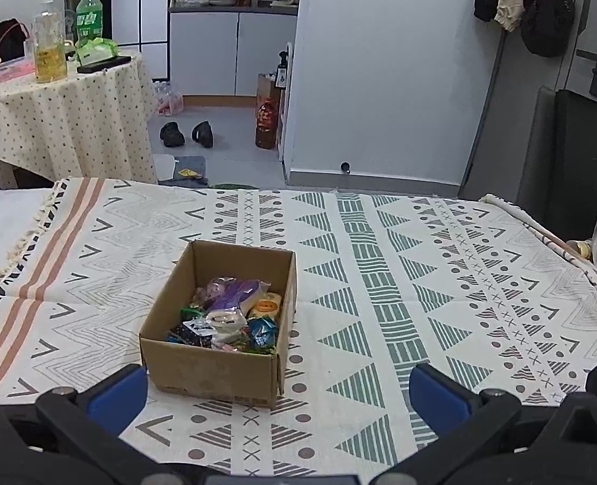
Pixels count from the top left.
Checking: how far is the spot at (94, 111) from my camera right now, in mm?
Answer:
Somewhere near 869 millimetres.
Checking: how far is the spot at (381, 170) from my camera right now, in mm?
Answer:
Somewhere near 1953 millimetres.
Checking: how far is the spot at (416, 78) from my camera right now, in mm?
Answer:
Somewhere near 1685 millimetres.
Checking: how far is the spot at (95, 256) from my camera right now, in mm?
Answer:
Somewhere near 660 millimetres.
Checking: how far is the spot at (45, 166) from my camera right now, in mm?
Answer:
Somewhere near 854 millimetres.
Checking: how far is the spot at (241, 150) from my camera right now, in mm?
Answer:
Somewhere near 2188 millimetres.
